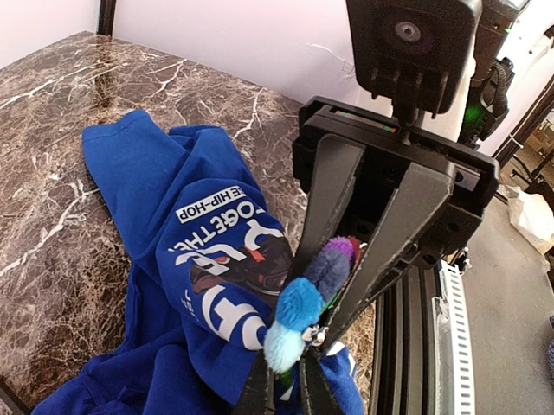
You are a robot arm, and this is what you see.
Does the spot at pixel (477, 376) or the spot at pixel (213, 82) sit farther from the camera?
the spot at pixel (213, 82)

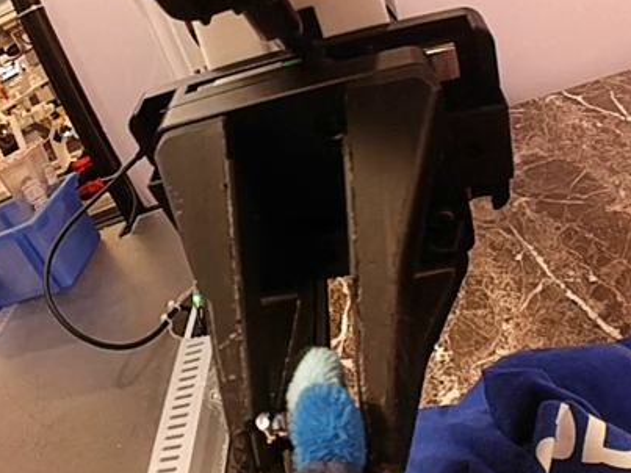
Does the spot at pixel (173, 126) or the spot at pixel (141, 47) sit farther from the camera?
the spot at pixel (141, 47)

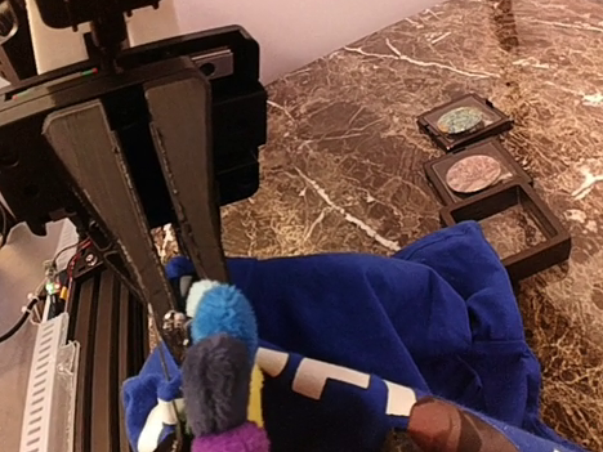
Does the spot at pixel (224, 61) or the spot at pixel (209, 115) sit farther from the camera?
the spot at pixel (224, 61)

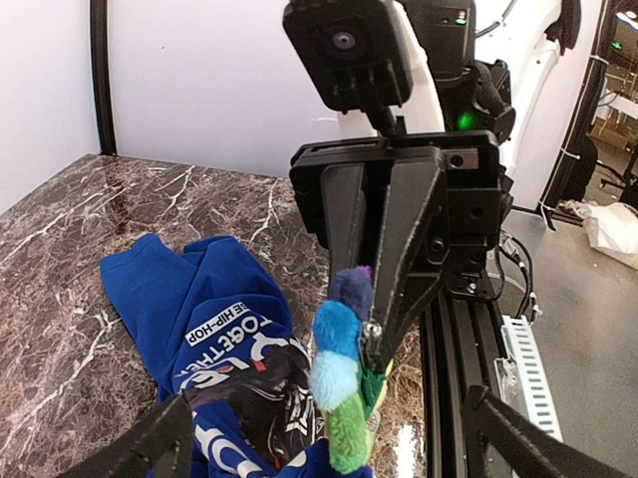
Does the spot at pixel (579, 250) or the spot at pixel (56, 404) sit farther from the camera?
the spot at pixel (579, 250)

